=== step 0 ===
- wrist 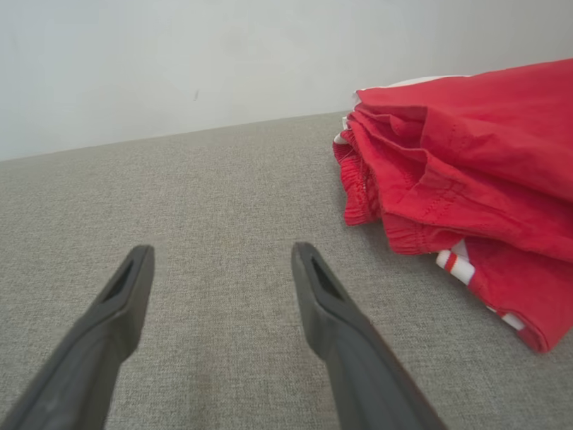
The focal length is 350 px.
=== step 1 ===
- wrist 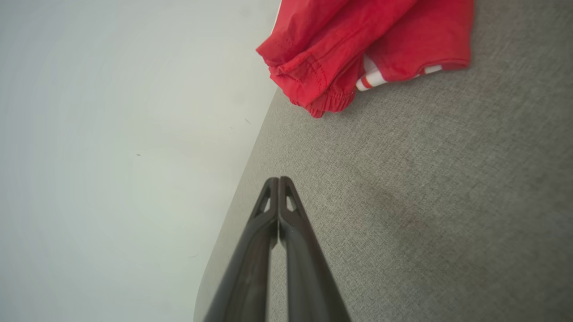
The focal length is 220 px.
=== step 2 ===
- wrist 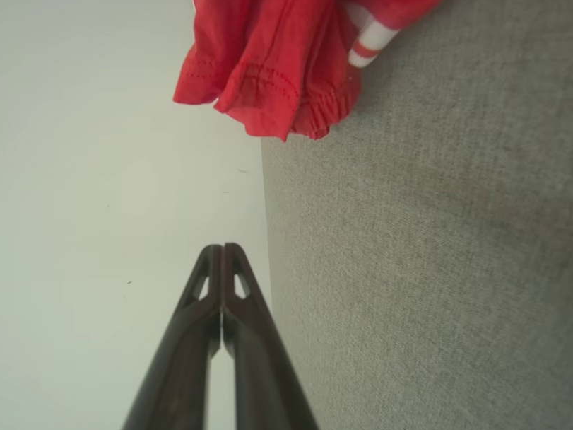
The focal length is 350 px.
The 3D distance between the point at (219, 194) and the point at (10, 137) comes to 310 millimetres.
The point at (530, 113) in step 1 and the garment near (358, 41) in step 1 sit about 106 millimetres from each other.
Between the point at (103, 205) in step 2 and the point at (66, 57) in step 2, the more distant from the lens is the point at (103, 205) in step 2.
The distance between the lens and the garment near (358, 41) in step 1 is 150 millimetres.
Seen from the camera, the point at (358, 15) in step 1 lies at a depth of 147 millimetres.
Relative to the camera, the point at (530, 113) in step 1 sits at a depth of 96 millimetres.
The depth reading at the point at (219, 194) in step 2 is 566 millimetres.
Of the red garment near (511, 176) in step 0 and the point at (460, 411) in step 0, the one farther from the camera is the red garment near (511, 176) in step 0.
